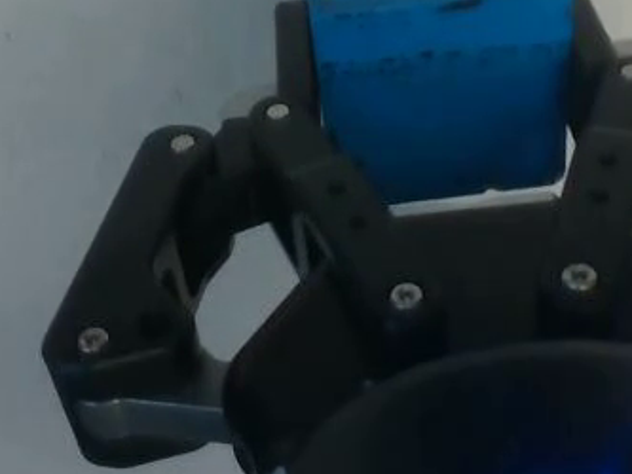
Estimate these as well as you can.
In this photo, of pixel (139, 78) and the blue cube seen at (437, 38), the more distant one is pixel (139, 78).
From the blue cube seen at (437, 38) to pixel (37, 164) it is nine inches.
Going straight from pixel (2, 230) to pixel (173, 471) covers six inches.
